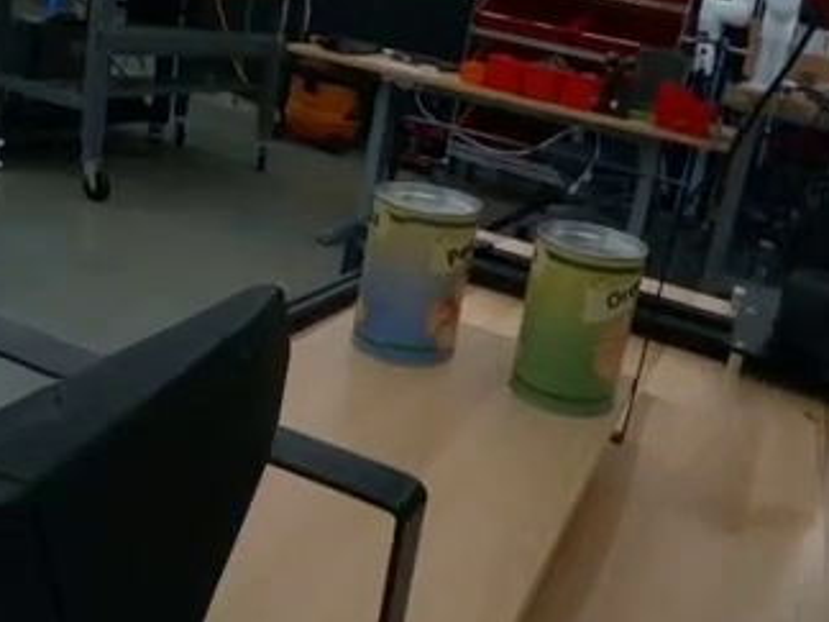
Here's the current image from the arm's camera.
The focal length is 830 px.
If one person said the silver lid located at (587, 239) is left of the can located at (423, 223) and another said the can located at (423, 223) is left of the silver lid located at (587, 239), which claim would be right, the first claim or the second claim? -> the second claim
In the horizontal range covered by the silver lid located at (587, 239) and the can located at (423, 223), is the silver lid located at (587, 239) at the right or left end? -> right
